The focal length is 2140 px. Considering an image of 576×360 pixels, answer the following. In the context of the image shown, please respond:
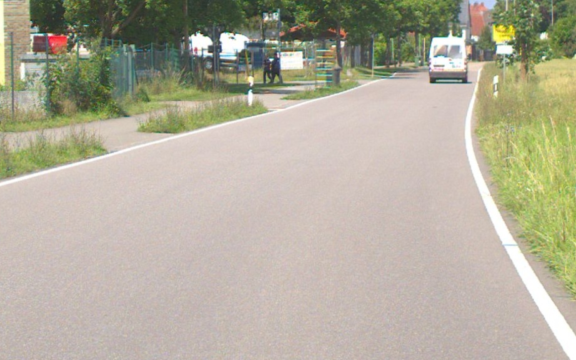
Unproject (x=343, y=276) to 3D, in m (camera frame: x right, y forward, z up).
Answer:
(0.39, 14.90, -0.66)

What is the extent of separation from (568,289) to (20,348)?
4.54m

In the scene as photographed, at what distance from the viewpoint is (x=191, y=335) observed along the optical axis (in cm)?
1163

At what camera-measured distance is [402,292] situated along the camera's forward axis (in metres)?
14.0

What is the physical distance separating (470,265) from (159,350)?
514 centimetres

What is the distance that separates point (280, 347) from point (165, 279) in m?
3.60

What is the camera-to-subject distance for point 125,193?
23732 millimetres

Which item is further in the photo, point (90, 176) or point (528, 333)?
point (90, 176)

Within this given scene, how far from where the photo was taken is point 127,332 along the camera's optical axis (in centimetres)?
1176

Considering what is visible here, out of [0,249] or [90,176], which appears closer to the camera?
[0,249]

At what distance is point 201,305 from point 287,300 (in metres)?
0.57

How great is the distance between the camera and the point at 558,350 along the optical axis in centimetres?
1109

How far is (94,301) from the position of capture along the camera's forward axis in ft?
43.4

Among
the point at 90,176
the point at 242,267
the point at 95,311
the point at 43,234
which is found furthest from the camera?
the point at 90,176

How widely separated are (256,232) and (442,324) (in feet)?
21.4

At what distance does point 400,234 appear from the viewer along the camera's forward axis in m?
18.6

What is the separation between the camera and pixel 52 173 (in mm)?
27796

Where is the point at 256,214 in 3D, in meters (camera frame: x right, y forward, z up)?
(-0.30, 20.79, -0.33)

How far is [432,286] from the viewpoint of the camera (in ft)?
46.8

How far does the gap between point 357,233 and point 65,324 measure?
679 centimetres

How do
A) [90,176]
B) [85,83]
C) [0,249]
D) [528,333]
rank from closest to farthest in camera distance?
[528,333] → [0,249] → [90,176] → [85,83]

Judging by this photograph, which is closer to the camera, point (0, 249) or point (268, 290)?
point (268, 290)

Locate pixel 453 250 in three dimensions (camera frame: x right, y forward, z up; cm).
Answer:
(133, 1726, -56)
